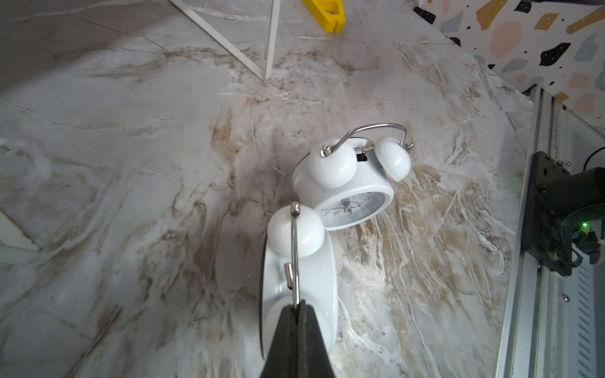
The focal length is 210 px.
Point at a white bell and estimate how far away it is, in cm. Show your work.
Pixel: (391, 154)
Endpoints: (378, 139), (407, 175)
Span in pixels = sqrt((407 - 378)^2 + (175 - 139)^2) = 46 px
Physical span ≈ 3.4 cm
Depth = focal length * physical span / span in pixels = 210 * 3.4 / 46 = 15.5 cm
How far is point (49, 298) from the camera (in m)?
0.16
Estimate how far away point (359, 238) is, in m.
0.24
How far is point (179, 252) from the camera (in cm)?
18.8
